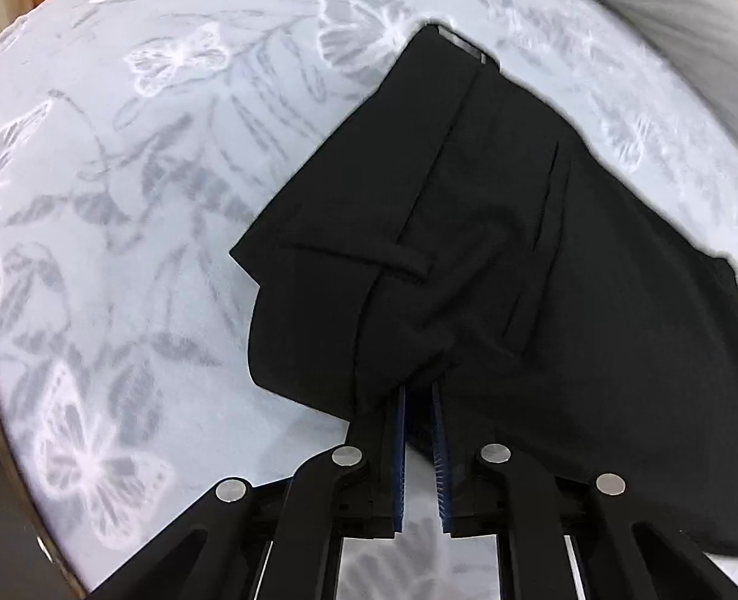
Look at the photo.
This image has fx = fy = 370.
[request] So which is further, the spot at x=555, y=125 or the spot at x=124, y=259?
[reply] spot at x=555, y=125
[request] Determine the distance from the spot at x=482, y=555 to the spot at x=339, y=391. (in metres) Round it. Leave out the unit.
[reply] 0.10
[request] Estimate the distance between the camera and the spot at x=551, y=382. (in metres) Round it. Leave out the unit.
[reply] 0.16
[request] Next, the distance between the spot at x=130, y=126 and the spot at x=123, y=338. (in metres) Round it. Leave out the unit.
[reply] 0.11
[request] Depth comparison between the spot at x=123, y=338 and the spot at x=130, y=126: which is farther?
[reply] spot at x=130, y=126
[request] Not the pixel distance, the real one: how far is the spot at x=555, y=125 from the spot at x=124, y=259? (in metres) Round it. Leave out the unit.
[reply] 0.27
